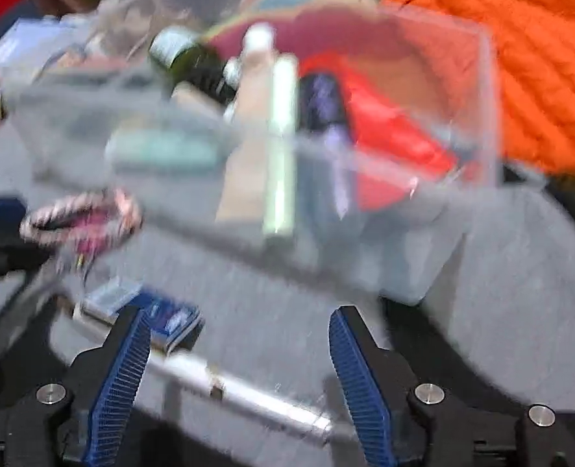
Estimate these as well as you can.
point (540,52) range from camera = 14 inches
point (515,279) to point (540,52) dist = 13 inches
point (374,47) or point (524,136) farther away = Point (524,136)
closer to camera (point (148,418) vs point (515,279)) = Point (148,418)
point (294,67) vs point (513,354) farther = Point (294,67)
